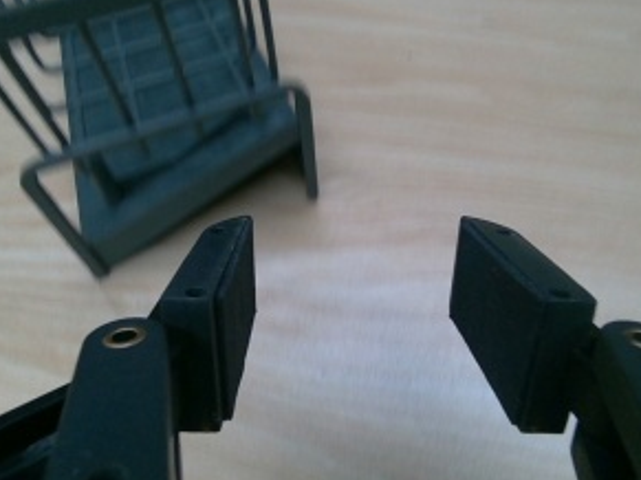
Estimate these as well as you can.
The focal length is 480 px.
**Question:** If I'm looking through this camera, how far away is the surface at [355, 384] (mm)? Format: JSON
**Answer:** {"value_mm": 154}

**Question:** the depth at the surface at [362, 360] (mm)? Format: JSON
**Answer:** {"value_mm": 158}

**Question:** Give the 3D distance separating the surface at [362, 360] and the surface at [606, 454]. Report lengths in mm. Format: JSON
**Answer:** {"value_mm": 97}

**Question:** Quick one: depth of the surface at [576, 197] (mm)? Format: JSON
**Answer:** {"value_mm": 192}

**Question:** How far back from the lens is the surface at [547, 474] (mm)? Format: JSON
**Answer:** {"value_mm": 136}

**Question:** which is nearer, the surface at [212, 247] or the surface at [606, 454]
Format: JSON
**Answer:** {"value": "surface at [606, 454]"}

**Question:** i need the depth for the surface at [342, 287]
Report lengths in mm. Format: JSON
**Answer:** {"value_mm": 175}

